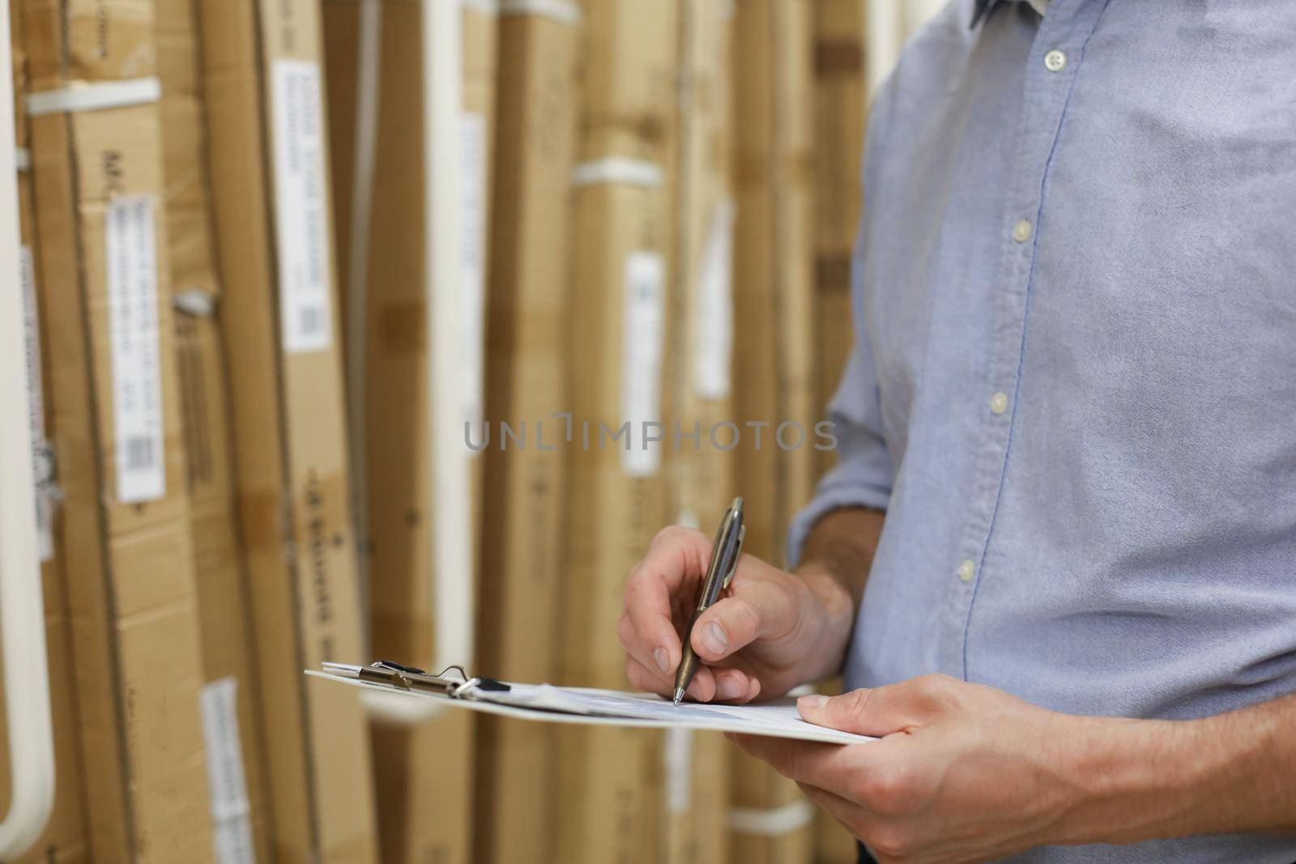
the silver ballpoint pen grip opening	13 mm
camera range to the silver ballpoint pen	869 mm
